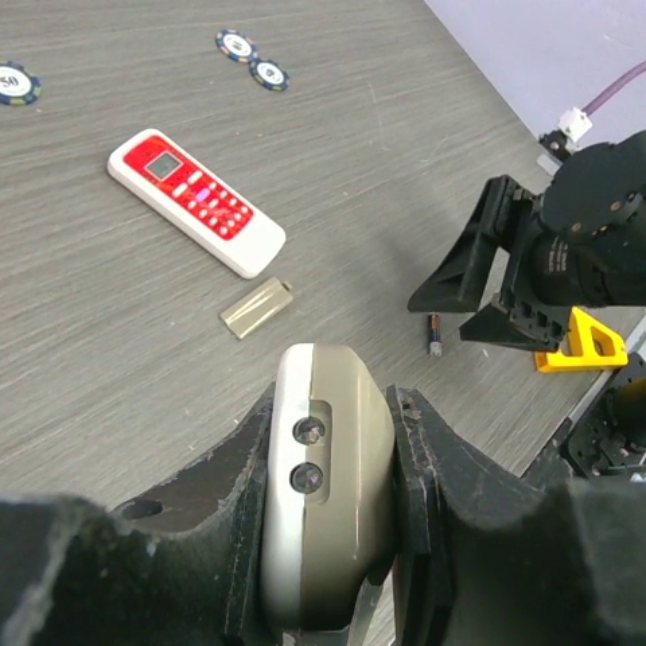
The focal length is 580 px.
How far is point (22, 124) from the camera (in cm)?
40.1
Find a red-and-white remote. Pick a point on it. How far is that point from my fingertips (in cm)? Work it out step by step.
Where the fingertips would meet: pixel (345, 396), depth: about 14.9 cm
Red-and-white remote: pixel (162, 174), depth: about 42.1 cm
Ahead = object depth - fingertip depth = 42.1 - 14.9 = 27.2 cm
Right of the fingertips: about -13.9 cm
Down from the fingertips: about -12.7 cm
Distance = sqrt(ahead^2 + right^2 + down^2) = sqrt(27.2^2 + (-13.9)^2 + (-12.7)^2) = 33.1 cm
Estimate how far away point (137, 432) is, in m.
0.346
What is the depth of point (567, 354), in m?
0.590
